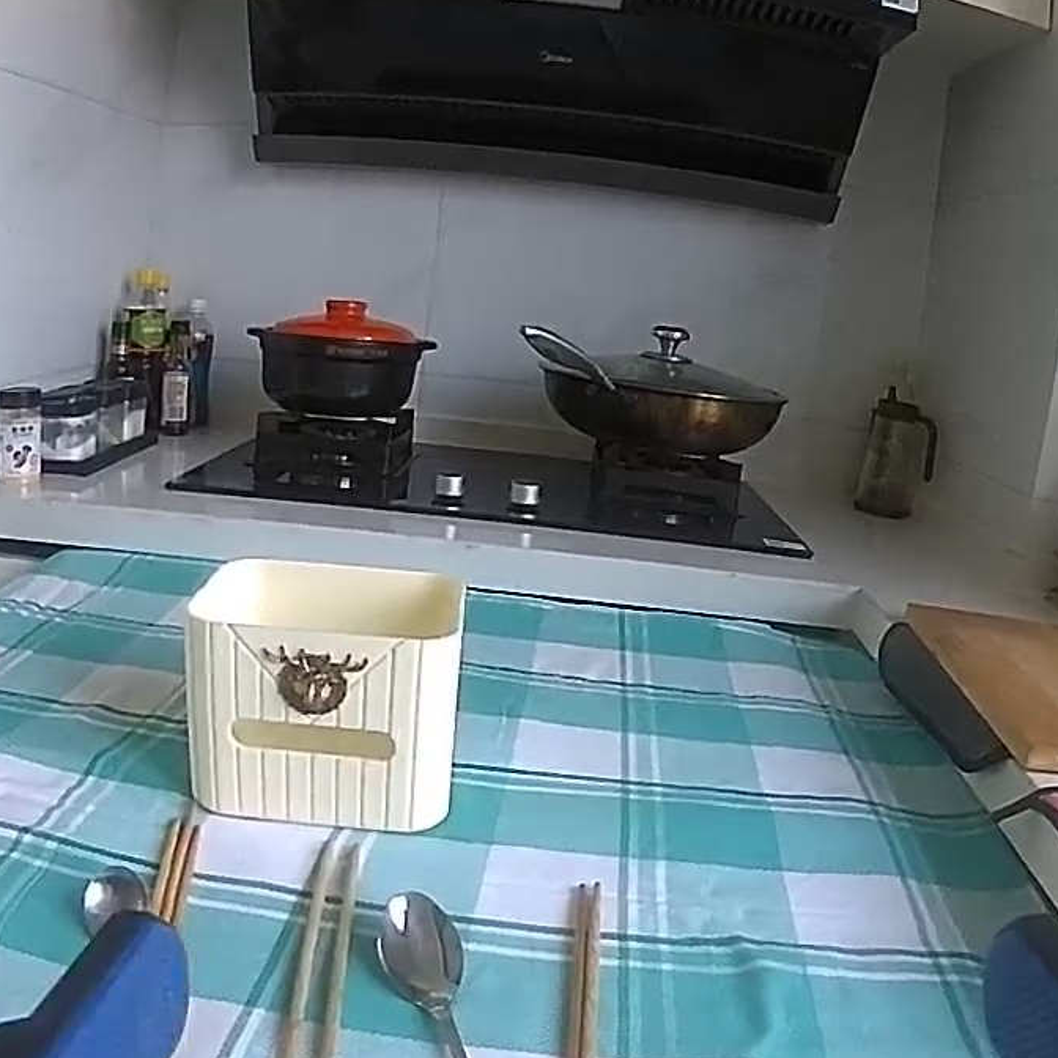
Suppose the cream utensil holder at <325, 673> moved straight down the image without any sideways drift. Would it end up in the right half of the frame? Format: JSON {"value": "no"}
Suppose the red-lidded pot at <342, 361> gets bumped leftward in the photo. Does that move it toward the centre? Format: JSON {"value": "no"}
